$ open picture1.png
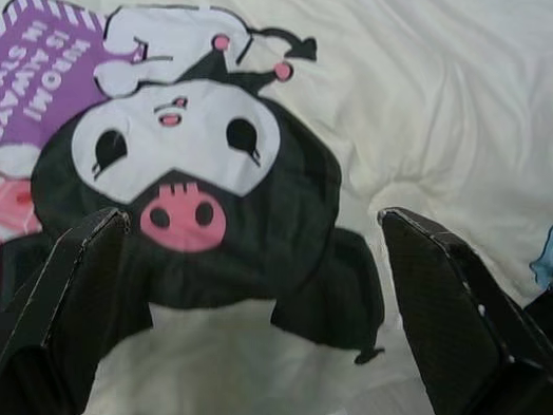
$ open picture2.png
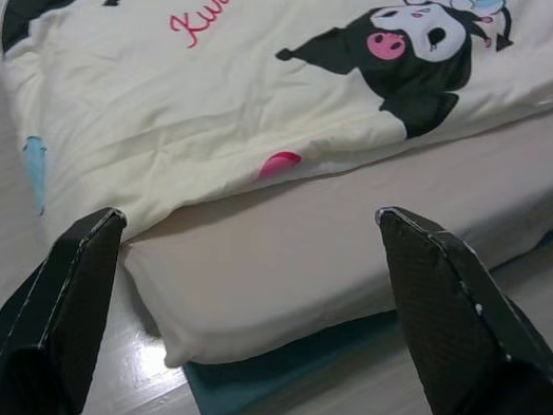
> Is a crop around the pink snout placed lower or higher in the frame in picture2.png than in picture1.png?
higher
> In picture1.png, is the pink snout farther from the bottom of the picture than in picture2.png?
no
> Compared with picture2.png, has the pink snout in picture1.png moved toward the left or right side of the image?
left
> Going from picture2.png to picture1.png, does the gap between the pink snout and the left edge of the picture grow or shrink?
shrink
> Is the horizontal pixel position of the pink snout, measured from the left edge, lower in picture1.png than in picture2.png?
yes
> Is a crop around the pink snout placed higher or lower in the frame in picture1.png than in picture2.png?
lower
